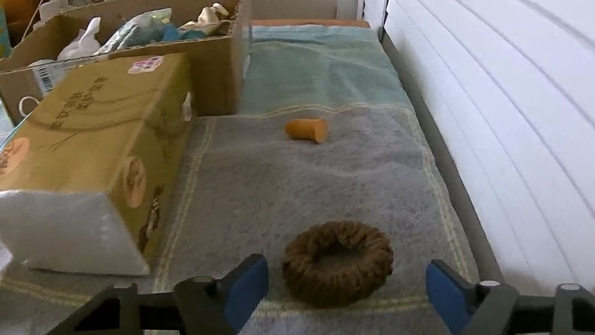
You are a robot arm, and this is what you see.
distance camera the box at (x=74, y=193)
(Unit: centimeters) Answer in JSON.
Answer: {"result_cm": 11.7}
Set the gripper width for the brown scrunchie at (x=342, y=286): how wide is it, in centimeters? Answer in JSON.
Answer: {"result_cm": 4.8}
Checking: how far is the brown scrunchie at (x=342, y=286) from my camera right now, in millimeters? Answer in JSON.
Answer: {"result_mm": 144}
